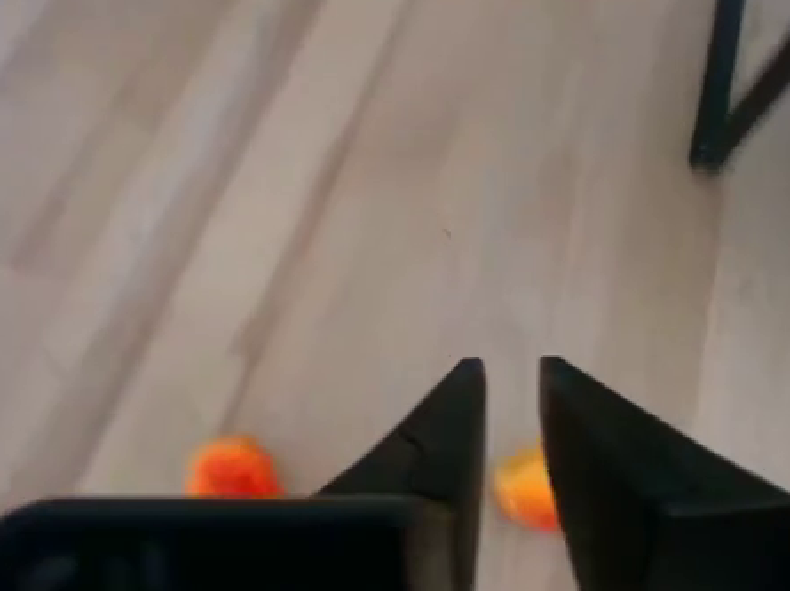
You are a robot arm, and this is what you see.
With pixel columns counted from the left edge, is the centre column minus the black stand @ [725, 125]'s column negative or positive? Negative
Suppose the right side of the image were blacked out. Would the orange toy fruit @ [231, 472] be hidden? No
